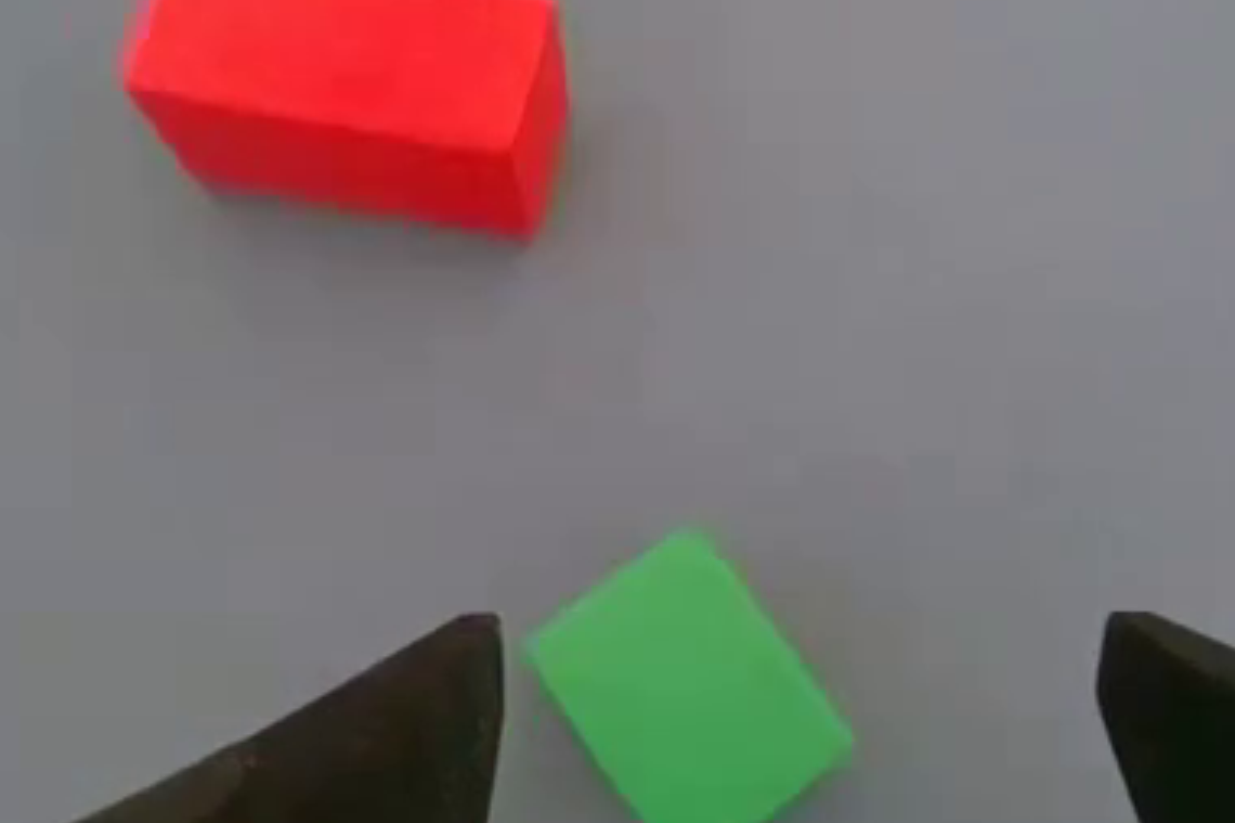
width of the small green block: 1.2 in
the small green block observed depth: 5.7 in
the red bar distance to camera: 6.2 in
